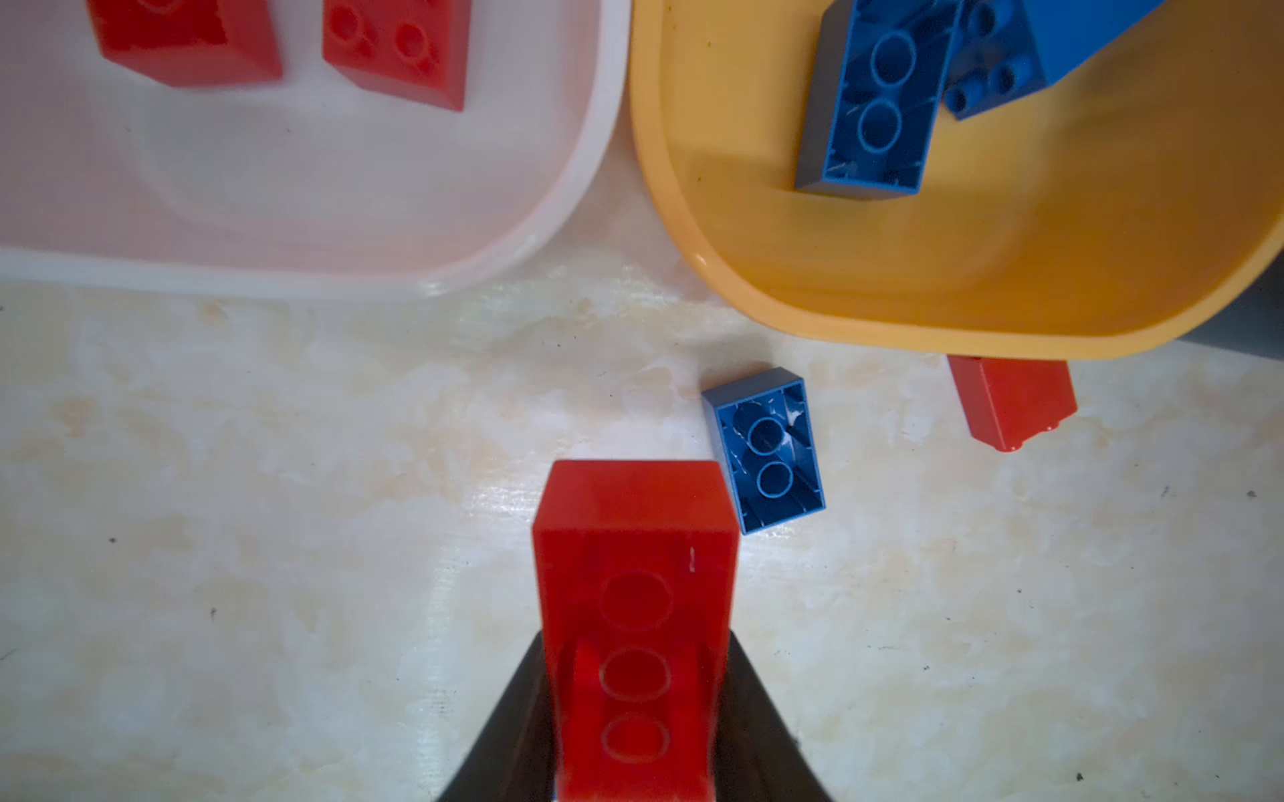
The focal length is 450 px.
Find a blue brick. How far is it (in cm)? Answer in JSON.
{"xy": [756, 410], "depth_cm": 15.4}
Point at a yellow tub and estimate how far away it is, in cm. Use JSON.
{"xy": [1094, 221], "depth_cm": 14.2}
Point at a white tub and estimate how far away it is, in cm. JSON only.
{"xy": [301, 188], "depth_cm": 14.1}
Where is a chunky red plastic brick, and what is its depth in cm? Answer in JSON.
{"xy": [194, 43], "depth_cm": 11.3}
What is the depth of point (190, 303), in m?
0.149
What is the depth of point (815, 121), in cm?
13.8
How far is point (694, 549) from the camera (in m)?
0.067
